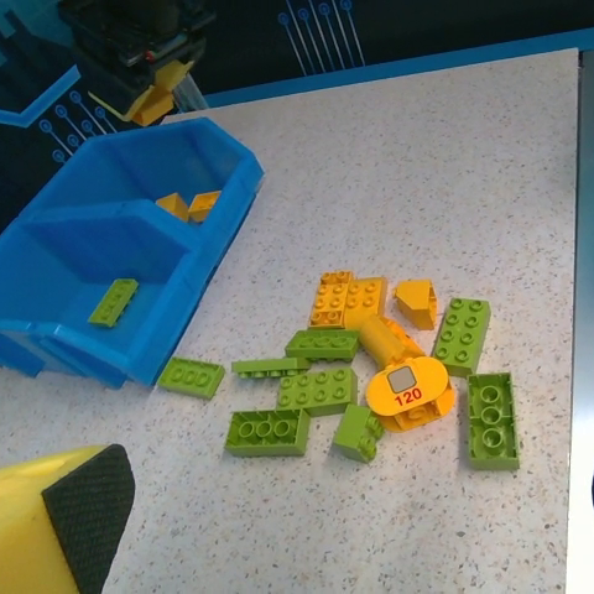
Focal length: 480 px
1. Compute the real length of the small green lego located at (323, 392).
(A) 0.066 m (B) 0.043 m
(A)
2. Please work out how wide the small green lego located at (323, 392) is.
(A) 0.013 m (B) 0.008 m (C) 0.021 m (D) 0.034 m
(D)
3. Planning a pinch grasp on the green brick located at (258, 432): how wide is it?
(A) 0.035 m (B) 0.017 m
(A)
